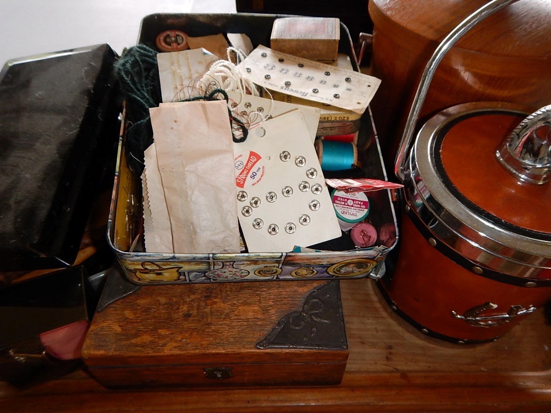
Question: Which has the lower depth value, the snap fastener card at x=310, y=79 or the wooden box at x=221, y=336? Answer in JSON.
Answer: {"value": "wooden box"}

Question: whats closer to the camera the folded paper at x=197, y=176 or the point at x=542, y=262
Answer in JSON.
Answer: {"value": "point at x=542, y=262"}

Question: The white string at x=231, y=74: more than 100cm from the lens or not? Answer in JSON.
Answer: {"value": false}

Question: Quick one: depth of the point at x=319, y=212, in centimetres? Answer in JSON.
Answer: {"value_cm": 40.8}

Question: Camera distance of the decorative tin box at x=245, y=261, in centimetres? Answer in JSON.
Answer: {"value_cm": 37.5}

Question: At what distance from the camera does the point at x=182, y=309 appear, in centimetres? Answer in JSON.
Answer: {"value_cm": 40.8}

